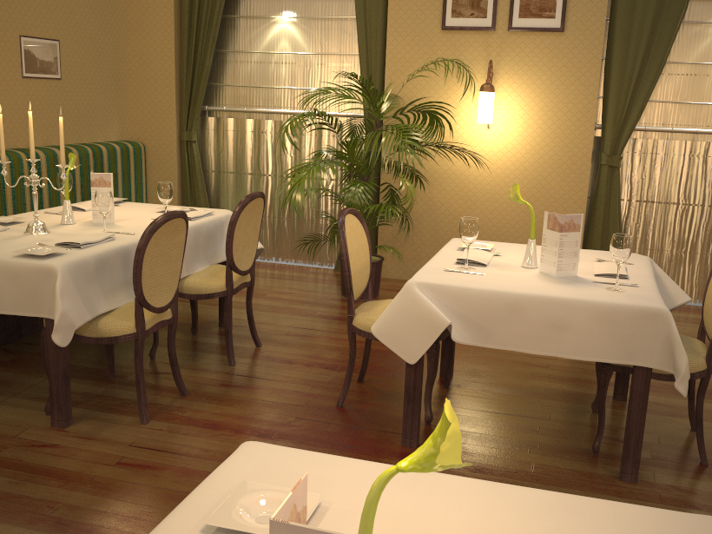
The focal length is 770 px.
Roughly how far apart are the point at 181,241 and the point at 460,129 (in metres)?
3.10

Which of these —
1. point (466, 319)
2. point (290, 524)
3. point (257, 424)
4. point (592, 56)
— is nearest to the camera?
point (290, 524)

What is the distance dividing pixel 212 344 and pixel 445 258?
1704mm

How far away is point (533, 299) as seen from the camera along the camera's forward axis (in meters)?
3.03

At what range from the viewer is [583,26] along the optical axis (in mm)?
5690

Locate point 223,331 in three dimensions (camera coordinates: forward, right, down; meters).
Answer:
(4.89, -0.84, 0.41)

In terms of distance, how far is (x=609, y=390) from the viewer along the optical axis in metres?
4.12

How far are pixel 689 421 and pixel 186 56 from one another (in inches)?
195

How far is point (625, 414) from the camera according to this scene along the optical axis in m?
3.80

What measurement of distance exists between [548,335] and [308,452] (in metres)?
1.67

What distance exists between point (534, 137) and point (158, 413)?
12.1 ft

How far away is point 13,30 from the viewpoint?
545 cm

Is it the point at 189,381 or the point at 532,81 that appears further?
the point at 532,81

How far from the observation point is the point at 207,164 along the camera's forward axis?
697cm

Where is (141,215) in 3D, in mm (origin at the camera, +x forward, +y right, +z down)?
(4523, -1252, -299)

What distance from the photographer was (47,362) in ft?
11.4

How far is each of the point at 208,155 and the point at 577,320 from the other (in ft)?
15.4

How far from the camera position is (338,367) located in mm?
4310

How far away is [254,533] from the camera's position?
4.15 feet

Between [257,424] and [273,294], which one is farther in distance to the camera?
[273,294]

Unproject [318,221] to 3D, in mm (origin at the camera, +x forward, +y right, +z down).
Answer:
(6773, -331, -396)

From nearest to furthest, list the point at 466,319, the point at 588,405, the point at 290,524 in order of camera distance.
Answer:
the point at 290,524, the point at 466,319, the point at 588,405

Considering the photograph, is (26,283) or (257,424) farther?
(257,424)
